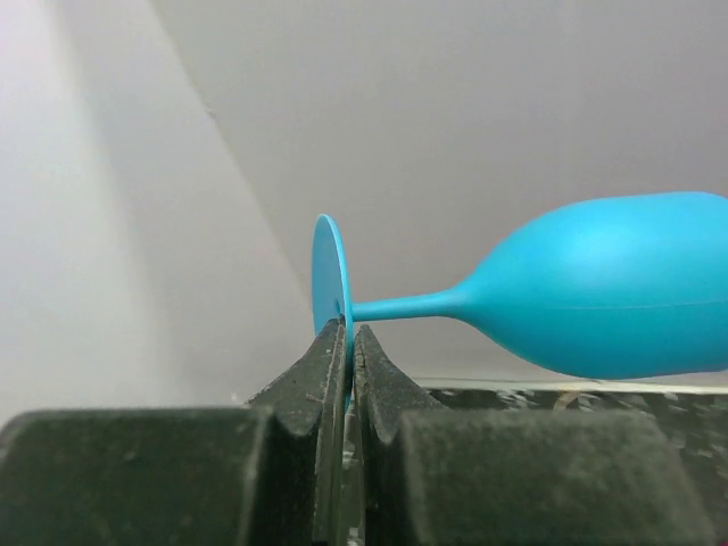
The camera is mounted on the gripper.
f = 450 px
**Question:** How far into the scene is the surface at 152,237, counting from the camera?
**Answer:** Approximately 43.5 cm.

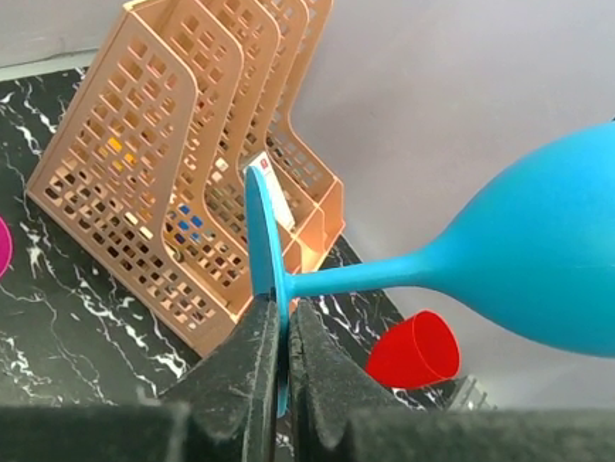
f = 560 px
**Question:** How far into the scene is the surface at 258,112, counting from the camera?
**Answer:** Approximately 71.9 cm.

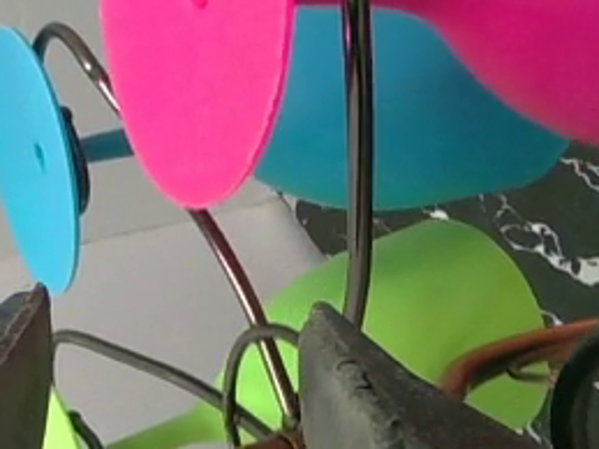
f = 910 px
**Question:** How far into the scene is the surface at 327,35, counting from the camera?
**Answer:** Approximately 26.8 cm.

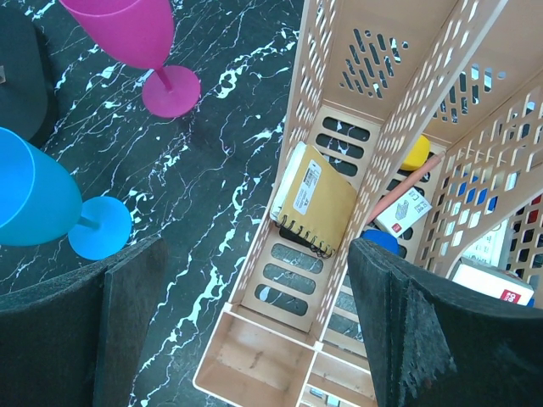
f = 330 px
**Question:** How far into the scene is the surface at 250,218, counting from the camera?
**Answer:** Approximately 38.2 cm.

